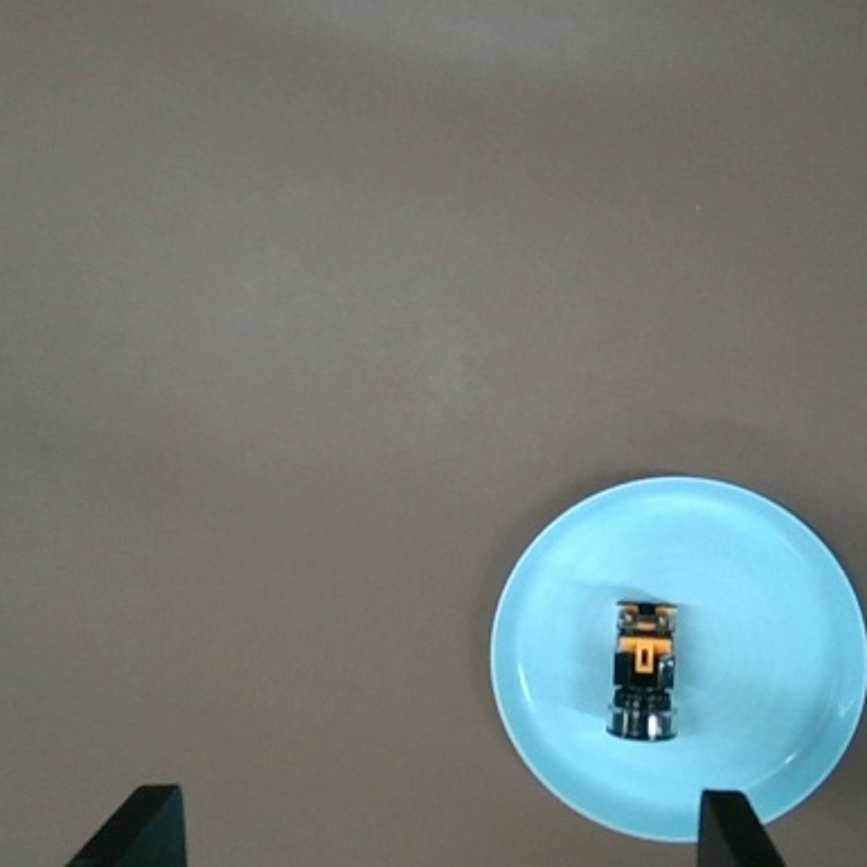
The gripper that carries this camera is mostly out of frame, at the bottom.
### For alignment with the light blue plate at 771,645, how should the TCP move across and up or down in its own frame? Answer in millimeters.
149 mm to the right / 31 mm down

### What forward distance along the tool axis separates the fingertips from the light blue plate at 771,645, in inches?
approximately 10.8 in

